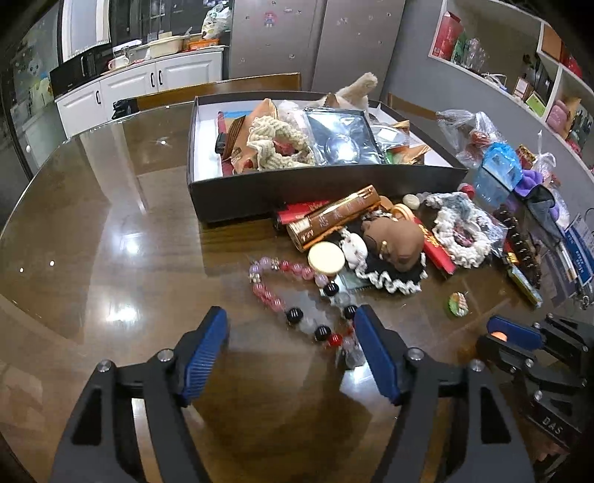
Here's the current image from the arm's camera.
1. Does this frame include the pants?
No
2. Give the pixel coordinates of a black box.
(323, 185)
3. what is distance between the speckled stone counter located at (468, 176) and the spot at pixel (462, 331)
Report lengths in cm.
Not in view
